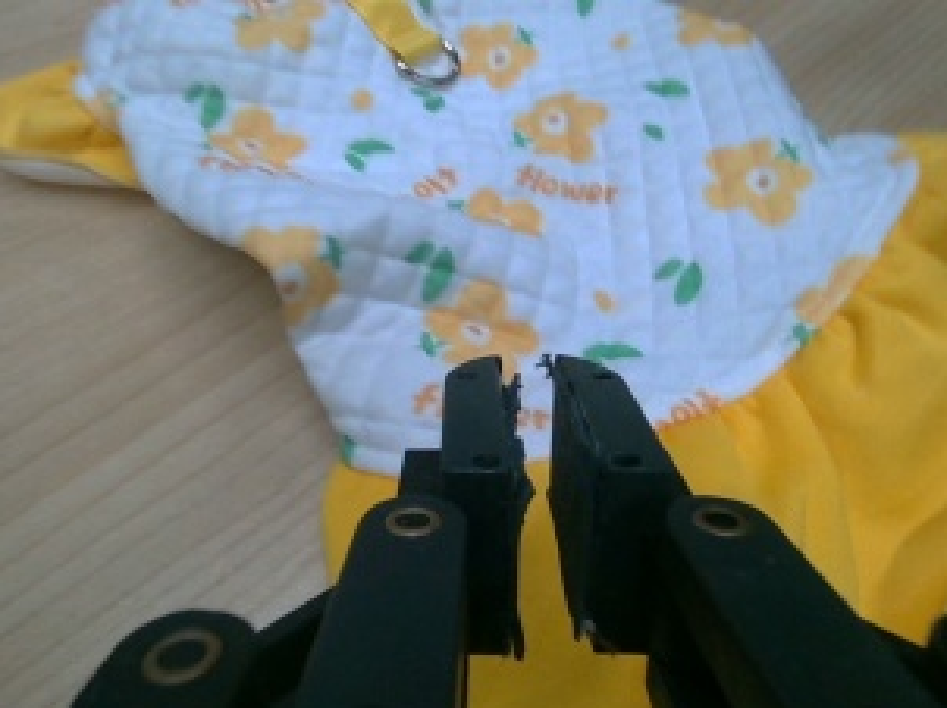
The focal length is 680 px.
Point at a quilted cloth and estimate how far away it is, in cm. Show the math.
Location: (597, 205)
Edges: (211, 236), (885, 236)
Apparent span = 885 − 211 = 674 px
True span ≈ 18.5 cm
Depth = focal length × true span / apparent span = 680 × 18.5 / 674 = 18.7 cm
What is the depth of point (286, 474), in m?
0.167
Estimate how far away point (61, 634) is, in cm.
14.7
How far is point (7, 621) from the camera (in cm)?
14.8
